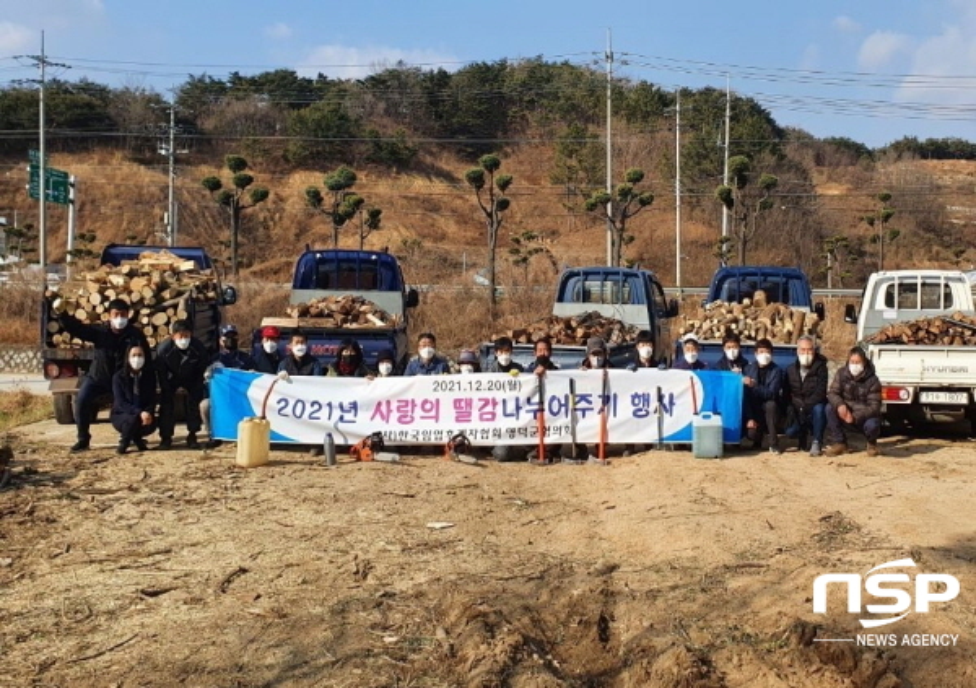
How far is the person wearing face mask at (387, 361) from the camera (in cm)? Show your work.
Edges: (386, 349), (386, 377)
True size ≈ 34.9 cm
Apparent size = 377 - 349 = 28 px
Focal length ≈ 1060 px
Depth = focal length · true size / apparent size = 1060 · 34.9 / 28 = 1321.2 cm
